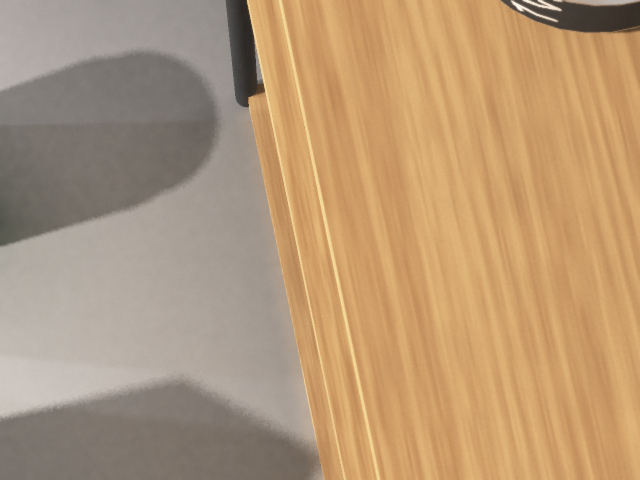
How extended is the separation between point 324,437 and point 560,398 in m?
0.496

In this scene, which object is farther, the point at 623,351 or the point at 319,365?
the point at 319,365

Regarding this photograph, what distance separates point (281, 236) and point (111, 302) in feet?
0.288

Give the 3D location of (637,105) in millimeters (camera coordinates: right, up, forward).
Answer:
(91, 39, 761)

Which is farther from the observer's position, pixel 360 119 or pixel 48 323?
pixel 48 323

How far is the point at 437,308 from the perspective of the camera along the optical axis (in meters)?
0.748

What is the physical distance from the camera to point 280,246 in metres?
1.251

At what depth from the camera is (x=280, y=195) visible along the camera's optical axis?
4.123 feet

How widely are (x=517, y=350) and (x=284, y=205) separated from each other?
0.517 meters

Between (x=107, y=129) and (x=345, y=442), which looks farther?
(x=107, y=129)

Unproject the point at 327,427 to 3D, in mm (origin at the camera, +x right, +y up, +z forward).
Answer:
(3, -87, 1233)

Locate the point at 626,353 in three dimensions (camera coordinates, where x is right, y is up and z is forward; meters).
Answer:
(0.086, -0.032, 0.745)

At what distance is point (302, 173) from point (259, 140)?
257mm

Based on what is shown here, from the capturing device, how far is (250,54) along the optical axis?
3.941ft

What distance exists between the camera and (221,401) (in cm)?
125.3

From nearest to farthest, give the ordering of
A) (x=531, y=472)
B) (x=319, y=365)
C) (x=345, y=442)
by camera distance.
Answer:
(x=531, y=472) < (x=345, y=442) < (x=319, y=365)

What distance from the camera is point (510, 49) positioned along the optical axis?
0.765m

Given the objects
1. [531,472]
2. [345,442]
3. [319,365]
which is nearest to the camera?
[531,472]

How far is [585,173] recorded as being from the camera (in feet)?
2.483

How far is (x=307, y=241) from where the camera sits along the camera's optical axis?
1.002 m

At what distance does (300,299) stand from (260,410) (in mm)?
56

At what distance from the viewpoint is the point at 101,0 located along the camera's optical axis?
1.296 meters

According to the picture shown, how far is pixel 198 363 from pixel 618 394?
0.533m
